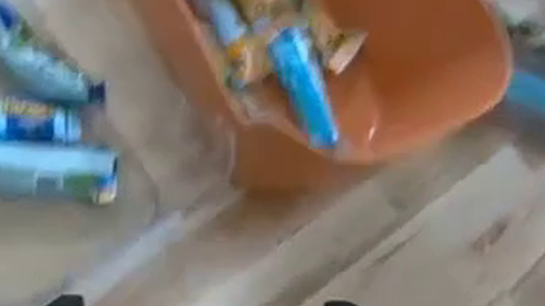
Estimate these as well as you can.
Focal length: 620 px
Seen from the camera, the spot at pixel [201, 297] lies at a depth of 0.423 m.
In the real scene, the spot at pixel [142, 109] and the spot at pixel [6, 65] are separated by 0.102 m, point to point.
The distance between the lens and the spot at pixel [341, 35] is 0.525 m.
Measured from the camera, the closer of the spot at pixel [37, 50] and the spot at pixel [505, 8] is the spot at pixel [37, 50].
